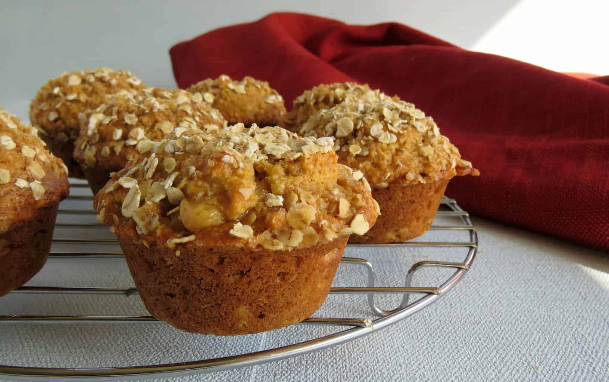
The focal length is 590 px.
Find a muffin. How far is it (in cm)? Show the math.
Position in the image: (235, 226)
Opposite edges: (118, 238), (376, 211)
Apparent size = sqrt((376 - 118)^2 + (238 - 211)^2) = 259 px
Actual size ≈ 7.4 cm
Depth = focal length * actual size / apparent size = 590 * 7.4 / 259 = 16.9 cm
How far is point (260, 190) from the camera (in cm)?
16.4
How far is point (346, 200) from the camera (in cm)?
17.3
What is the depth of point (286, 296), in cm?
17.7
